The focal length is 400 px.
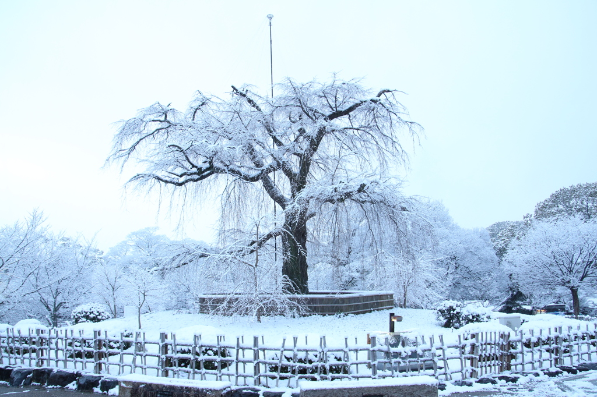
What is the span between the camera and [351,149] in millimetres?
15164

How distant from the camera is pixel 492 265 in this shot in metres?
32.7

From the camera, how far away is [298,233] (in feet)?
49.3

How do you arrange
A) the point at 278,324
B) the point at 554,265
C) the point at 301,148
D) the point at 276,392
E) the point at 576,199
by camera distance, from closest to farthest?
the point at 276,392, the point at 278,324, the point at 301,148, the point at 554,265, the point at 576,199

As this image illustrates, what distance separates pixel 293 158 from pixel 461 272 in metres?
22.7

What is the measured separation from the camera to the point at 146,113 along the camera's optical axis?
15.2 meters

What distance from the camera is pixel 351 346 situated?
6.93m

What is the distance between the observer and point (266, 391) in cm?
666

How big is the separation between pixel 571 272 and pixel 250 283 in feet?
69.5

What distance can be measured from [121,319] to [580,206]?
37178mm

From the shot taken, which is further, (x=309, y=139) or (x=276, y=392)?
(x=309, y=139)

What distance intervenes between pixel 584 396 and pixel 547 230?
23484mm

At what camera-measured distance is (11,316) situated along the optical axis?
22.4 metres

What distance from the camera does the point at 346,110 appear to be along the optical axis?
599 inches

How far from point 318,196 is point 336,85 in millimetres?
4820

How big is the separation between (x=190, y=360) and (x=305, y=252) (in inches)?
323

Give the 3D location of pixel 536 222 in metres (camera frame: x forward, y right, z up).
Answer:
(31.14, 18.37, -1.82)

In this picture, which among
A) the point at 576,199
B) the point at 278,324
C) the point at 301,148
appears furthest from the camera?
the point at 576,199

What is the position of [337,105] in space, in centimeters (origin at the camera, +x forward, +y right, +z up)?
(1545, 151, 358)

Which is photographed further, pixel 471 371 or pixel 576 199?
pixel 576 199

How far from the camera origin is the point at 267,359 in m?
7.27

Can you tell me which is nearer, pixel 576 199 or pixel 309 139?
pixel 309 139

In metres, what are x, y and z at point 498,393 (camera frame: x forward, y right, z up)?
(6.82, 3.38, -3.29)
